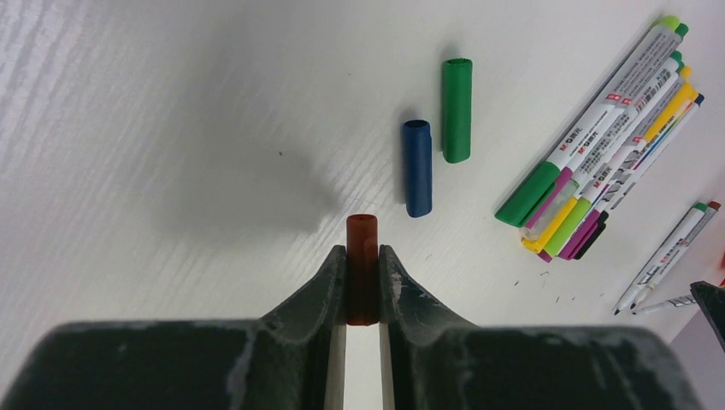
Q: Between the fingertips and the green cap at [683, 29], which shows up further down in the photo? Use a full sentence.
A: The fingertips are further down in the photo.
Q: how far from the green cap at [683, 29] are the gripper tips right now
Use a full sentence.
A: Measured from the fingertips, the green cap at [683, 29] is 0.216 m away.
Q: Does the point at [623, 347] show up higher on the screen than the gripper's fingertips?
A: No.
